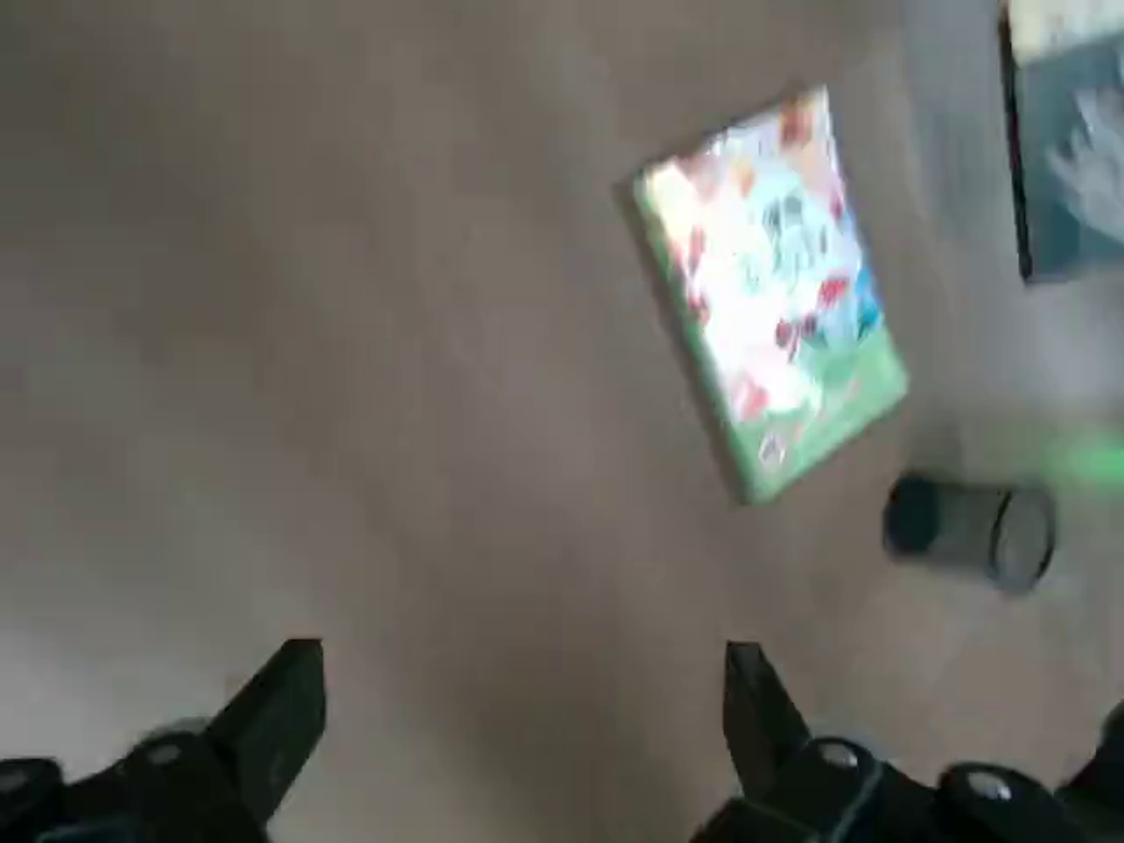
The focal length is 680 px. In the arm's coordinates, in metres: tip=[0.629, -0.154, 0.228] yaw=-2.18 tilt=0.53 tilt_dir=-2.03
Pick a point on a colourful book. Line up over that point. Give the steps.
Colourful book: at (756, 237)
Going straight down, the gripper lands at: (338, 510)
Offset right in the image: about 0.279 m
Offset up in the image: about 0.166 m
Image right, in the arm's axes = (cos(yaw), sin(yaw)) = (cos(-2.18), sin(-2.18)) = (-0.572, -0.820)
Image up, in the arm's axes = (-sin(yaw), cos(yaw)) = (0.820, -0.572)
Move = offset right * image right + offset up * image up = 0.279 * (-0.572, -0.820) + 0.166 * (0.820, -0.572) = (-0.023, -0.324) m
Target = tip + move = (0.629, -0.154) + (-0.023, -0.324) = (0.606, -0.478) m
Distance to move = sqrt((-0.023)^2 + (-0.324)^2) = 0.325 m
Lined up to begin with (within 0.02 m)? 0.325 >= 0.02, so no
